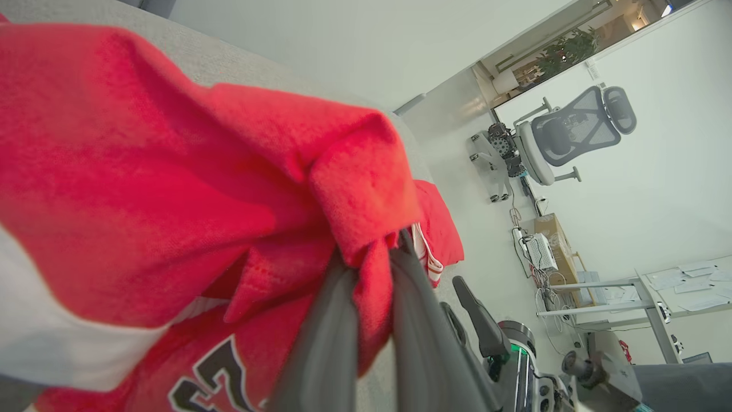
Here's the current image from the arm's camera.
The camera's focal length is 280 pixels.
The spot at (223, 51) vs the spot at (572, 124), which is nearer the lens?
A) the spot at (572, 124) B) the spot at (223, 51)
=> B) the spot at (223, 51)
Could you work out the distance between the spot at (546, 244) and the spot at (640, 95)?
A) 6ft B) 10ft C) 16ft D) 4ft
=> A) 6ft
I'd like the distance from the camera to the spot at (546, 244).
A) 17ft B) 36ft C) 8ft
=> C) 8ft
